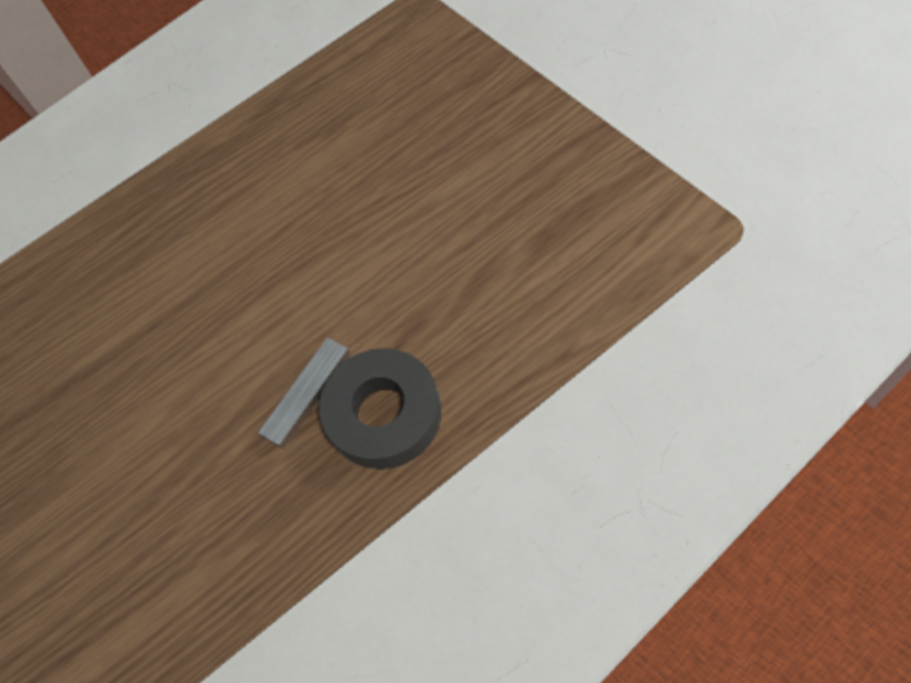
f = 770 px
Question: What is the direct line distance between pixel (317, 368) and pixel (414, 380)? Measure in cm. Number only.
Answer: 7

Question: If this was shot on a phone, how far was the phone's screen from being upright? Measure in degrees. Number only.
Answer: 61

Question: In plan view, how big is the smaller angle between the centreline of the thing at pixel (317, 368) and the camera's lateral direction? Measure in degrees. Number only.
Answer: 59

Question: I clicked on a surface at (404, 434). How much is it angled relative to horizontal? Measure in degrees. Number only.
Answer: 1

